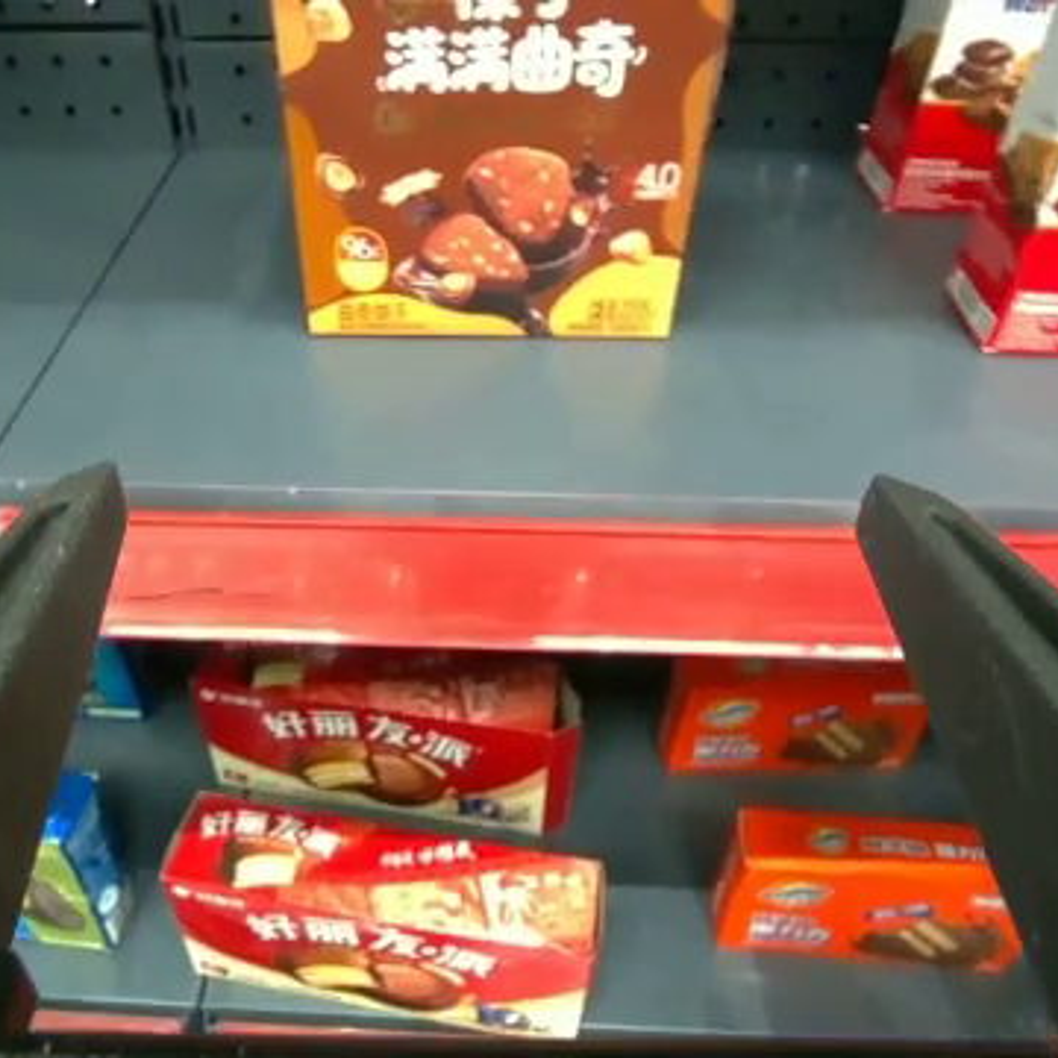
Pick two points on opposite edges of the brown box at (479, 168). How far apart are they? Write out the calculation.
Physical size ≈ 13.5 cm
Edges: (292, 168), (697, 168)
Size in the image = 697 − 292 = 405 px
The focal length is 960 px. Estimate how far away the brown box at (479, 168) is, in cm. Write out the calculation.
Depth = focal length × physical size / size in the image = 960 × 13.5 / 405 = 32.0 cm
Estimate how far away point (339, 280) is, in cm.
35.1
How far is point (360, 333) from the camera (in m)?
0.37
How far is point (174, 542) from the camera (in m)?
0.30
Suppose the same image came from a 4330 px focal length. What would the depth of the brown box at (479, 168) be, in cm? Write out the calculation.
Depth = focal length × physical size / size in the image = 4330 × 13.5 / 405 = 144.3 cm
